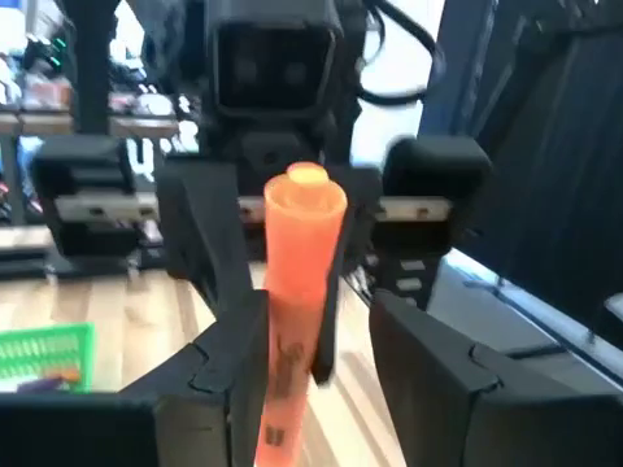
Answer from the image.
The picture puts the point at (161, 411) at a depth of 0.04 meters.
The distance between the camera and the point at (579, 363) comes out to 1.93 meters.
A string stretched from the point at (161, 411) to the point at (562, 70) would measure 2.48 meters.
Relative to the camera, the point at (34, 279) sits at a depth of 0.57 meters.
